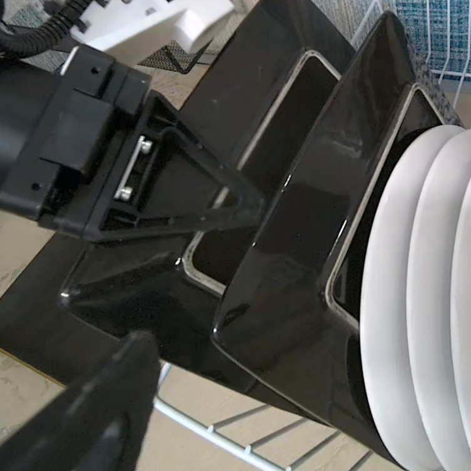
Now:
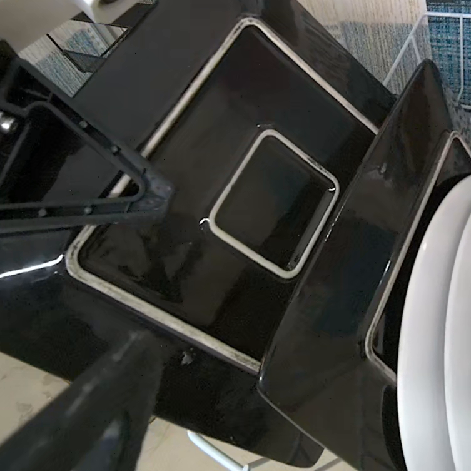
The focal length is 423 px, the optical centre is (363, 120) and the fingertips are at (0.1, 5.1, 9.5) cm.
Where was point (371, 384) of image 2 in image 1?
[334, 334]
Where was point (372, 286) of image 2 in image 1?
[334, 235]
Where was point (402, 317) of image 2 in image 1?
[364, 265]
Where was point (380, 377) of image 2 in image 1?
[343, 326]
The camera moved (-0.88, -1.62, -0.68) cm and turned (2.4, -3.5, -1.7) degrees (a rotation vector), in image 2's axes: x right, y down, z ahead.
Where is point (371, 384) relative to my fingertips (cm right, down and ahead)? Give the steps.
Match in image 1: (334, 334)
Lens distortion: small, but non-square pixels can throw off triangulation
Depth: about 21.2 cm
Right of the camera: about 0.4 cm
Down from the camera: about 12.3 cm
Offset = (right, down, depth) - fingertips = (0.4, 12.3, 21.2) - (0.1, 5.1, 9.5) = (0.3, 7.2, 11.7) cm
Between the fingers? no
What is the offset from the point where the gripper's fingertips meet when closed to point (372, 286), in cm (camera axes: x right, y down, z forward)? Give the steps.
Match in image 1: (334, 235)
Lens distortion: small, but non-square pixels can throw off triangulation
Depth: about 22.0 cm
Right of the camera: about 0.5 cm
Down from the camera: about 8.0 cm
Offset = (right, down, depth) - fingertips = (0.5, 8.0, 22.0) - (0.1, 5.1, 9.5) = (0.4, 2.9, 12.5) cm
Between the fingers? no
